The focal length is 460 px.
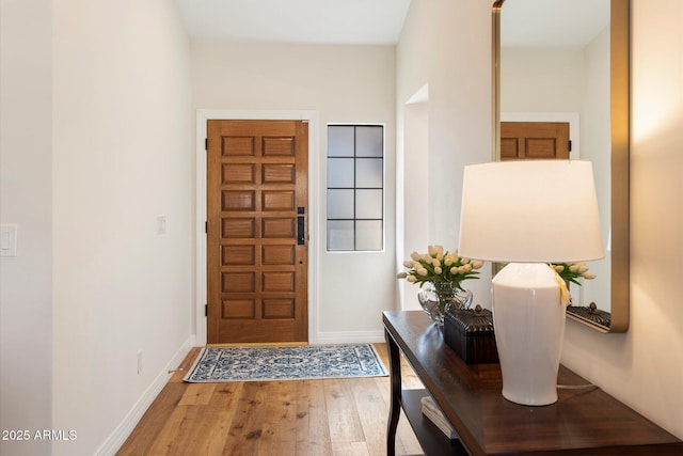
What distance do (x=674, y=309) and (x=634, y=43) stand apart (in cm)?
66

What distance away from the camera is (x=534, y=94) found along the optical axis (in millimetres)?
1598

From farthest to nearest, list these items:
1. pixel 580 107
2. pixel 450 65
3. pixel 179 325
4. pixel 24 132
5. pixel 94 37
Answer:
1. pixel 179 325
2. pixel 450 65
3. pixel 94 37
4. pixel 24 132
5. pixel 580 107

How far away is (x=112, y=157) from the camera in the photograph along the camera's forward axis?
2.28 m

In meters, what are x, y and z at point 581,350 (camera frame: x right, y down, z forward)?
(0.73, 0.37, 1.39)

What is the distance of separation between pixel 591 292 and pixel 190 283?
133 inches

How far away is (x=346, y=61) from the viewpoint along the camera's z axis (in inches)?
161

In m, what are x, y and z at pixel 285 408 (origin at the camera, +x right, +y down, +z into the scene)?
(-0.33, 1.08, 2.75)

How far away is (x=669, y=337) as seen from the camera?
1.05m

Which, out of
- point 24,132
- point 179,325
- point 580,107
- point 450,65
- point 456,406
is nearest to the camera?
point 456,406

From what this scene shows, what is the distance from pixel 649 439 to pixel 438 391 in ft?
1.53

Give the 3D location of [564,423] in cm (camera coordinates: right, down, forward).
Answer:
(50, 44, 104)

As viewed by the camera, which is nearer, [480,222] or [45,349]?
[480,222]

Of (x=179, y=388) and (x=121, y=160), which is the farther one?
(x=179, y=388)

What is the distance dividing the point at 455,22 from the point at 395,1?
1.15m

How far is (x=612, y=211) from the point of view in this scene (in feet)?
3.88

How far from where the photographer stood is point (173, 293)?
3.46 meters

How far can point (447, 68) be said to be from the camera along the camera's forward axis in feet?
8.70

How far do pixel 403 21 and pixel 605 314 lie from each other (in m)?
3.15

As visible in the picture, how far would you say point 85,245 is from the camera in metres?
1.95

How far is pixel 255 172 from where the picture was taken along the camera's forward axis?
4.02 meters

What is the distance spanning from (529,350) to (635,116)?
647 millimetres

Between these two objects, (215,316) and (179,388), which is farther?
(215,316)
